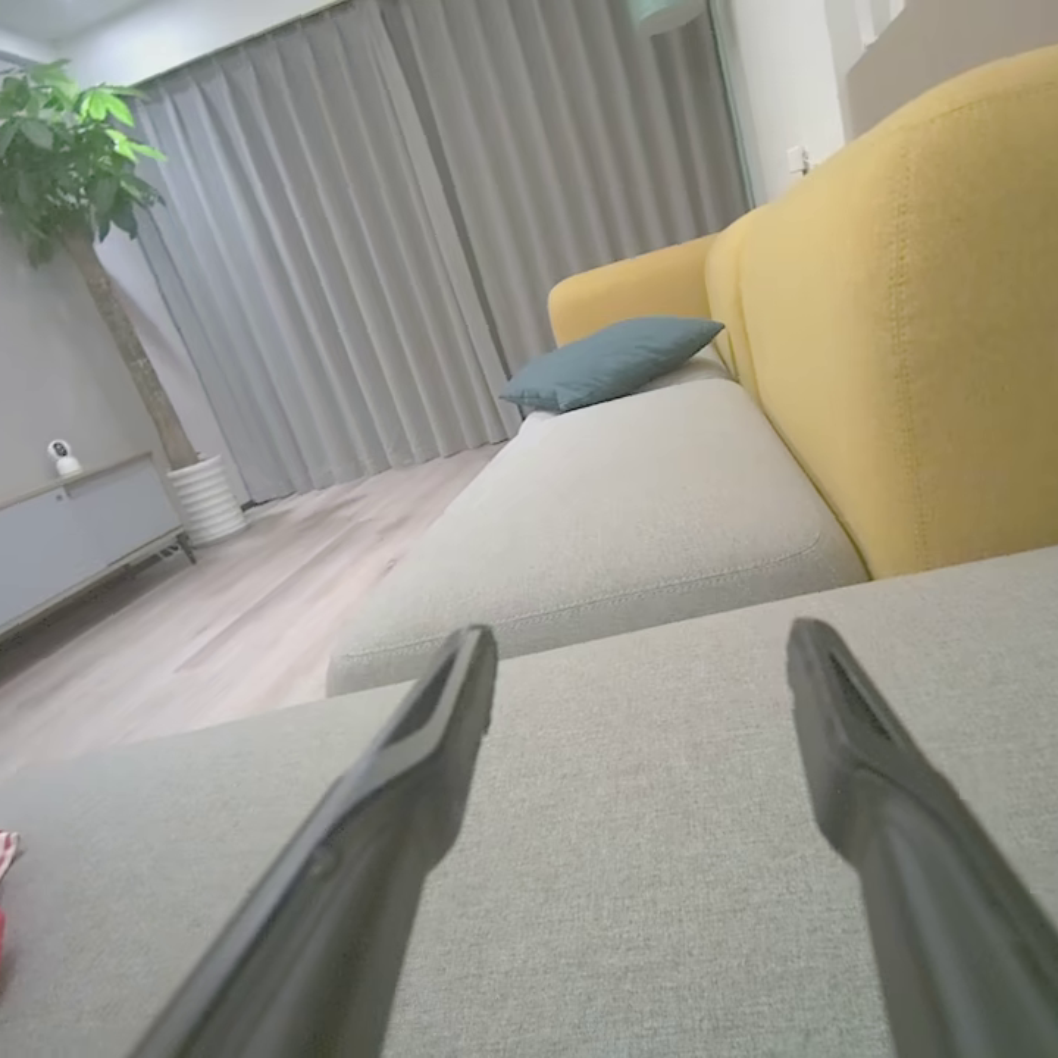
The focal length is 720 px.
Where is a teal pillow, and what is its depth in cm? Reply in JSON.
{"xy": [594, 369], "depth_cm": 172.9}
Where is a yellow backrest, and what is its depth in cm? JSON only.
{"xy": [1019, 269], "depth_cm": 50.0}
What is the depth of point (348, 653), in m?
0.73
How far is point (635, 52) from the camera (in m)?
3.23
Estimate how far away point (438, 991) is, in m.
0.26
